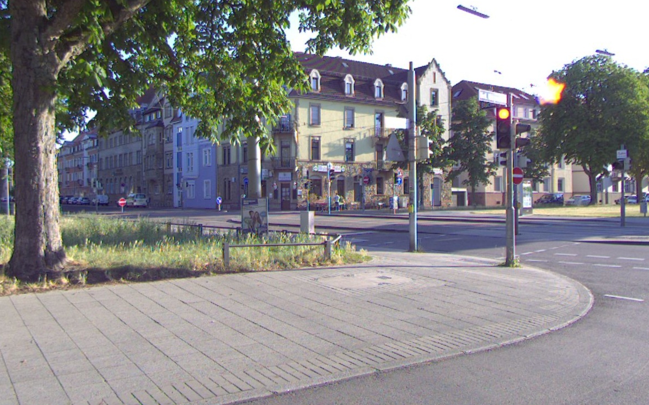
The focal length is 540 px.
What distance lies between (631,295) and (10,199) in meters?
8.79

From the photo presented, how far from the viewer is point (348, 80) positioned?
59.7 m

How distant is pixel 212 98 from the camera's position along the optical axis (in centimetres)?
1172

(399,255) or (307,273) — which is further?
(399,255)

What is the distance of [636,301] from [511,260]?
3.80 m

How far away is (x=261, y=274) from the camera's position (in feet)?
27.4

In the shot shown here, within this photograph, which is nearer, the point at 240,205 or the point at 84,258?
the point at 84,258

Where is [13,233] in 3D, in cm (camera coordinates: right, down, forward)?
(-436, 43, 732)

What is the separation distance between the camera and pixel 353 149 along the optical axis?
197ft

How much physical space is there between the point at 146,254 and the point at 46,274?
188 centimetres

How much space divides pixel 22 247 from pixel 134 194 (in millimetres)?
71120

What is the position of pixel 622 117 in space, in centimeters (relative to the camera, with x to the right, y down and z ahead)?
(3009, -840, 5738)

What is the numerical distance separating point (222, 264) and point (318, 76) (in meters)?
51.4

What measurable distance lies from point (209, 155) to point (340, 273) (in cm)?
5975

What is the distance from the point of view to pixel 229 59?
1153 centimetres

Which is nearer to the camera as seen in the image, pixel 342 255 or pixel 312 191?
pixel 342 255

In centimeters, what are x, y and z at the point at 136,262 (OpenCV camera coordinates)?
(-288, 88, 813)

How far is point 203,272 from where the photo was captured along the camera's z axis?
8365 mm

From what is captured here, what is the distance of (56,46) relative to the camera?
24.8 feet

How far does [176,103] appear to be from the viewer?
12501 mm

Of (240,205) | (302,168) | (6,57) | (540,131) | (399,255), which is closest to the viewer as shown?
(6,57)

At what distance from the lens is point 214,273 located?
816 cm

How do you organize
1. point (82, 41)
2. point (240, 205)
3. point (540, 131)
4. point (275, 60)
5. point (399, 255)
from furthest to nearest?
point (540, 131) > point (240, 205) > point (399, 255) > point (275, 60) > point (82, 41)
